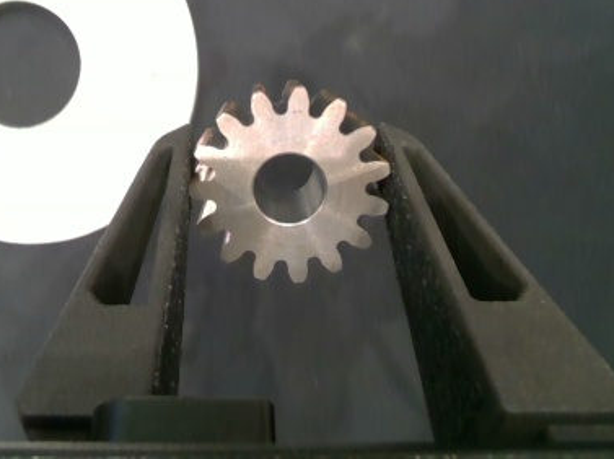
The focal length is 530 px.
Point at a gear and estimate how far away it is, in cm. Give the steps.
Position in the image: (318, 174)
Edge pixels: (200, 138), (357, 217)
Apparent span = sqrt((357 - 200)^2 + (217 - 138)^2) = 176 px
Physical span: about 3.6 cm
Depth = focal length * physical span / apparent span = 530 * 3.6 / 176 = 10.8 cm
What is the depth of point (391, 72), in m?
0.205
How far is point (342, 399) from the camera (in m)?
0.222
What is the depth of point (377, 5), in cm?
20.2
